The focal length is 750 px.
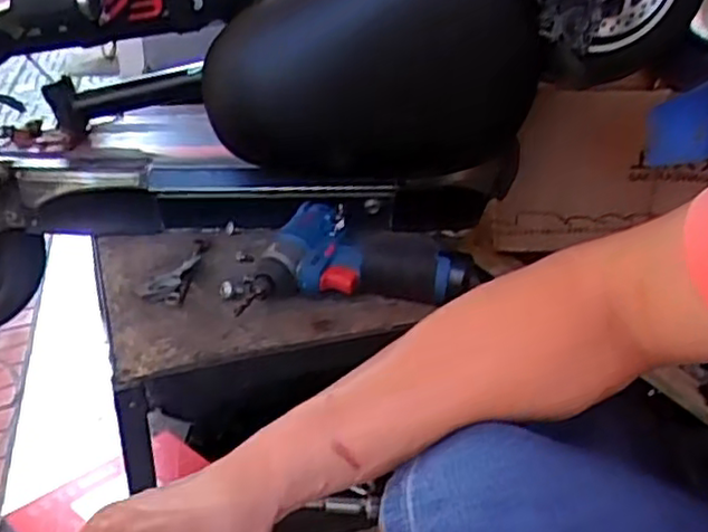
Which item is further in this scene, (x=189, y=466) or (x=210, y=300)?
(x=189, y=466)

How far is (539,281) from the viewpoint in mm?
458

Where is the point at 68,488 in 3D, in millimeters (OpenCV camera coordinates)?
(-332, 259, 875)

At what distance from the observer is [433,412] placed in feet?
1.434

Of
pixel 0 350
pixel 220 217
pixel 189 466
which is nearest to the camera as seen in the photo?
pixel 220 217

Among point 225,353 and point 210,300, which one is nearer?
point 225,353

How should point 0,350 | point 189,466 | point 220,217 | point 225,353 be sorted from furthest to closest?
point 0,350, point 189,466, point 220,217, point 225,353

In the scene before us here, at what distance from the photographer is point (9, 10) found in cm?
70.8

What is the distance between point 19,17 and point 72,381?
555 mm

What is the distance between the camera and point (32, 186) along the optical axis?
0.785 meters

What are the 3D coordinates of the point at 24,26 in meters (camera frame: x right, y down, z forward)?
(-0.319, -0.232, 0.728)

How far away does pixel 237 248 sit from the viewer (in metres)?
0.772

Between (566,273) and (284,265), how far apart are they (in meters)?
0.292

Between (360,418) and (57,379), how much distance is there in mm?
795

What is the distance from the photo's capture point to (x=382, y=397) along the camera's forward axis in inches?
17.13

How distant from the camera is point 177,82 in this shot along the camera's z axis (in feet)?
2.780

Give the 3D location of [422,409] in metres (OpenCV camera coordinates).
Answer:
(0.040, 0.083, 0.436)

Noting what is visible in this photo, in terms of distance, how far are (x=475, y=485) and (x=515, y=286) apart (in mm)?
132

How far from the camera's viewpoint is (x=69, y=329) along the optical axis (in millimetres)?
1065

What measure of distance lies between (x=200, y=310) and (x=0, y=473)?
0.529m

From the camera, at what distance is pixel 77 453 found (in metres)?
1.107

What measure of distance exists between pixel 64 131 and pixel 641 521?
0.710 metres
